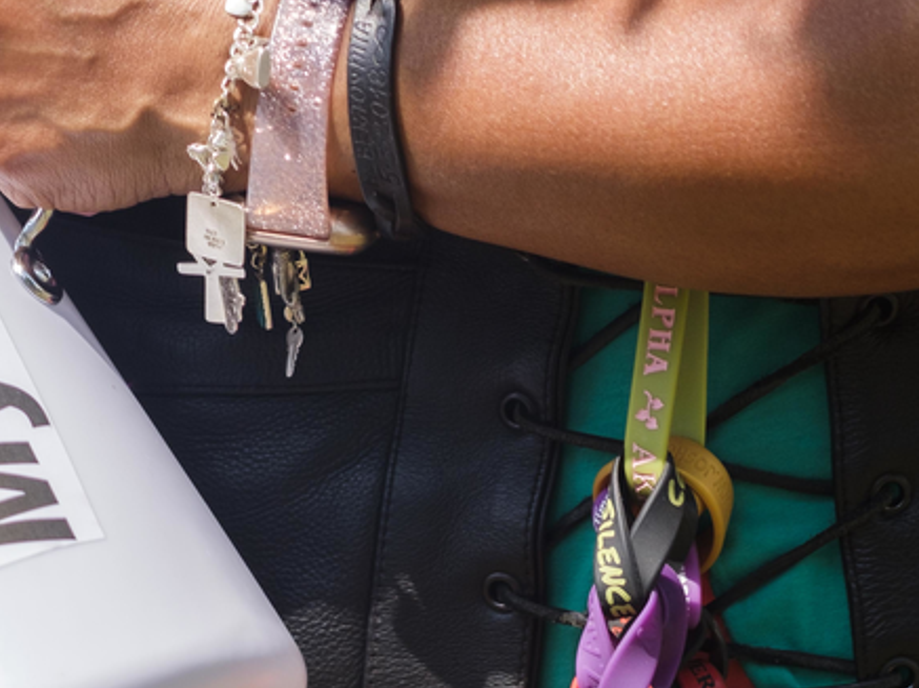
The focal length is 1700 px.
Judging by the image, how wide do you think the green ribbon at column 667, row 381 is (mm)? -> Around 21 millimetres
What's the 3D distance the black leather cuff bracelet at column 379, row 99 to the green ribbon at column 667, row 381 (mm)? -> Around 123 millimetres
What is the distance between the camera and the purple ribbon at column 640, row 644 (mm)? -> Around 462 millimetres
